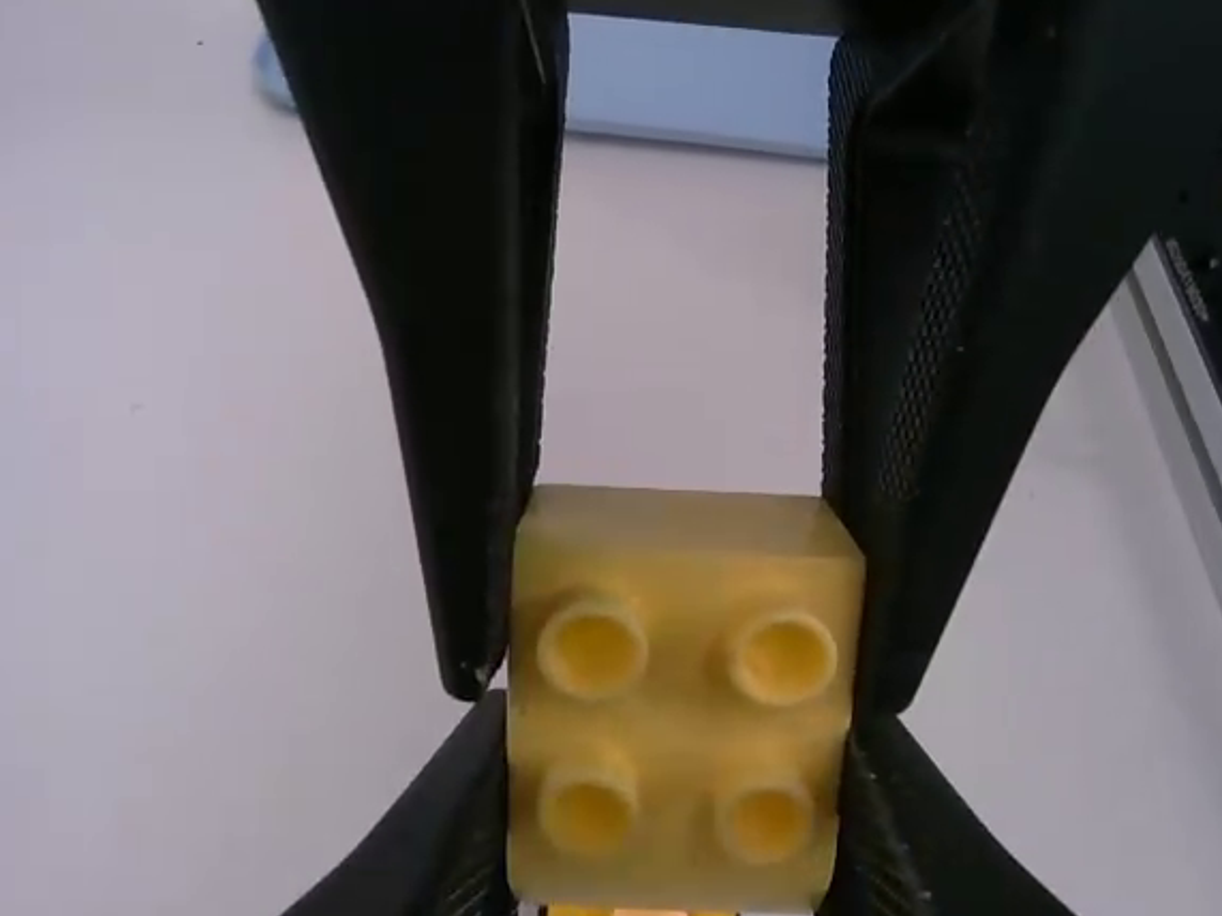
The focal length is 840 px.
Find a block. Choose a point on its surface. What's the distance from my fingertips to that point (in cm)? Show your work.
Where the fingertips would meet: at (653, 732), depth ≈ 9.5 cm
Block: at (679, 647), depth ≈ 7.5 cm
Forward = object depth - fingertip depth = 7.5 - 9.5 = -2.0 cm
Right of the fingertips ≈ 0.2 cm
Down from the fingertips ≈ -1.5 cm
Total distance = √(forward² + right² + down²) = √((-2.0)² + 0.2² + (-1.5)²) = 2.5 cm
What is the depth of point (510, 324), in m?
0.061
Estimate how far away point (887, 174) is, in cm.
9.6
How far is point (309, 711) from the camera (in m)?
0.292
